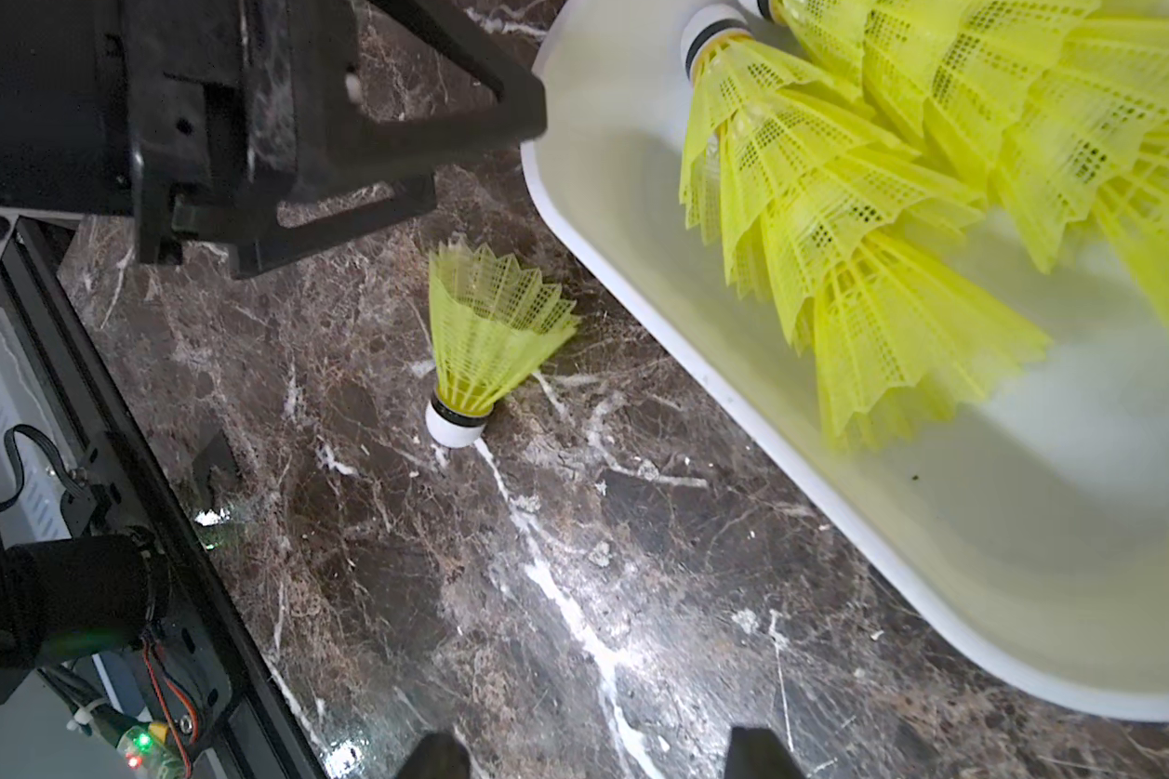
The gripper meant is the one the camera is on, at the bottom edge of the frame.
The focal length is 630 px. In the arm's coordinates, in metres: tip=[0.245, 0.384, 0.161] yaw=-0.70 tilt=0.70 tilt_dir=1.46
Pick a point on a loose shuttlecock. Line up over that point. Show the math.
Loose shuttlecock: pixel (490, 336)
Going straight down, the gripper lands at: (774, 598)
Gap right in the picture ≈ -0.113 m
Gap up in the picture ≈ 0.097 m
Picture right, in the arm's axes = (cos(yaw), sin(yaw)) = (cos(-0.70), sin(-0.70)) = (0.765, -0.644)
Picture up, in the arm's axes = (-sin(yaw), cos(yaw)) = (0.644, 0.765)
Move = gap right · picture right + gap up · picture up = -0.113 · (0.765, -0.644) + 0.097 · (0.644, 0.765) = (-0.024, 0.147) m
New position = tip + move = (0.245, 0.384) + (-0.024, 0.147) = (0.221, 0.531) m
Distance to move = √((-0.024)² + 0.147²) = 0.149 m
Lined up before moving (within 0.02 m)? 0.149 ≥ 0.02, so no
